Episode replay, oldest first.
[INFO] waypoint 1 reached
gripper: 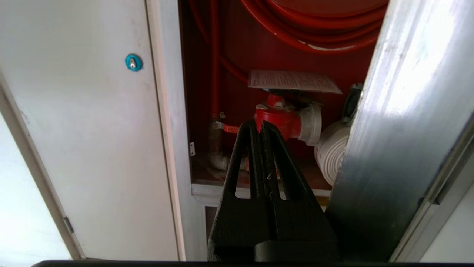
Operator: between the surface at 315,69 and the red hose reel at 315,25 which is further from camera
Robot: surface at 315,69
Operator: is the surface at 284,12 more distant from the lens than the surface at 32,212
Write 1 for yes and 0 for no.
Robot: 0
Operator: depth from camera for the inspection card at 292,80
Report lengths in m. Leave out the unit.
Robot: 0.524
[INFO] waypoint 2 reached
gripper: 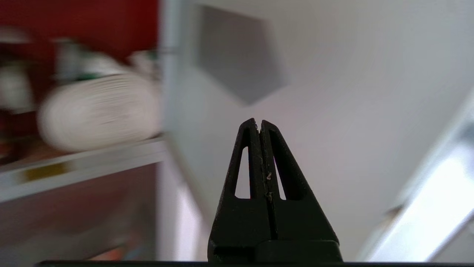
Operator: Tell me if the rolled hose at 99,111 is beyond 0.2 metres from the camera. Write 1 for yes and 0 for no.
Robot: 1
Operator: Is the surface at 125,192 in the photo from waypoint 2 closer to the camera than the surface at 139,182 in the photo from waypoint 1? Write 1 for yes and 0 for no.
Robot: 1
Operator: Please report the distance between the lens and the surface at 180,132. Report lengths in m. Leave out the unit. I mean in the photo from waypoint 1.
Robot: 0.526
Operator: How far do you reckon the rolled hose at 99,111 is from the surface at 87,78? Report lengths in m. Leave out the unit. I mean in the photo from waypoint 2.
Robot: 0.081
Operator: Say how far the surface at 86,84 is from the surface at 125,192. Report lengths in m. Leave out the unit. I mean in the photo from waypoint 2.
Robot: 0.333
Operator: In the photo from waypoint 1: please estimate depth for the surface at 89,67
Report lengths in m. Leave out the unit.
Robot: 0.688
